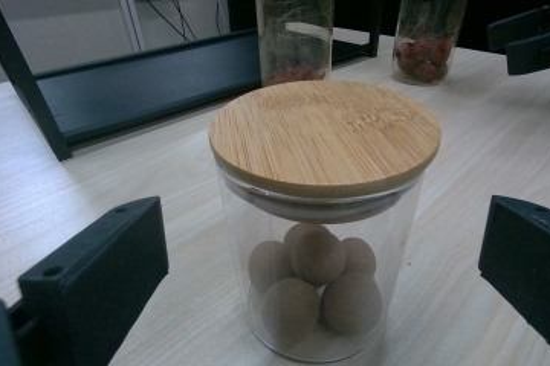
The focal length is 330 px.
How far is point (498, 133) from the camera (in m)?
0.28
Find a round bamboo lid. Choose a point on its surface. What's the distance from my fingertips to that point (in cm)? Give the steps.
Where the fingertips would meet: at (322, 204), depth ≈ 11.4 cm
Round bamboo lid: at (324, 139), depth ≈ 9.1 cm
Ahead = object depth − fingertip depth = 9.1 − 11.4 = -2.3 cm
Right of the fingertips ≈ -0.1 cm
Down from the fingertips ≈ -1.9 cm
Distance = √(ahead² + right² + down²) = √((-2.3)² + (-0.1)² + (-1.9)²) = 3.0 cm
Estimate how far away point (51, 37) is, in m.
1.32
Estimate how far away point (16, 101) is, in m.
0.35
